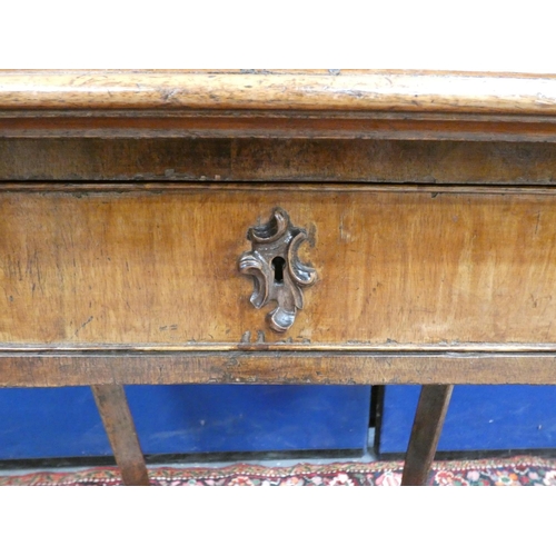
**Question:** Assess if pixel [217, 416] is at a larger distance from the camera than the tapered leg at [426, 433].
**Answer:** yes

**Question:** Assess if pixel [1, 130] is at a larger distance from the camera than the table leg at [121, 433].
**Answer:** no

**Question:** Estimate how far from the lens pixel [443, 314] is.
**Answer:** 0.693 metres

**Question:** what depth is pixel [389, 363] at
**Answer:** 0.706 metres

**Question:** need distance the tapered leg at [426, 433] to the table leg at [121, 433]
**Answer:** 0.319 metres

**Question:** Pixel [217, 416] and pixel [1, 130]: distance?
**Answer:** 0.598 metres

